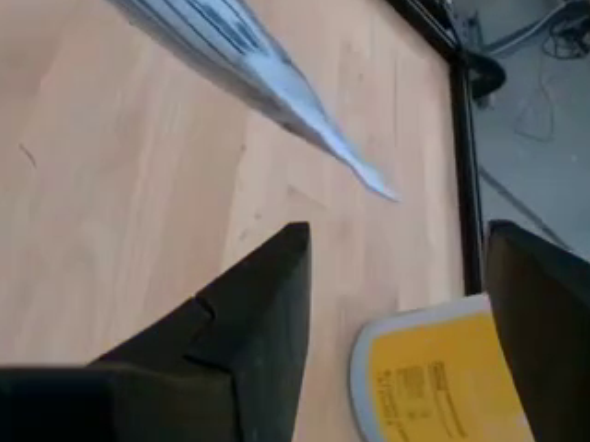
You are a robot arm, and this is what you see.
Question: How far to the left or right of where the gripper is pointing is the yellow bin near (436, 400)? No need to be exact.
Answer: 2 in to the right

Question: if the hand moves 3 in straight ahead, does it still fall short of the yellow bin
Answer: Yes

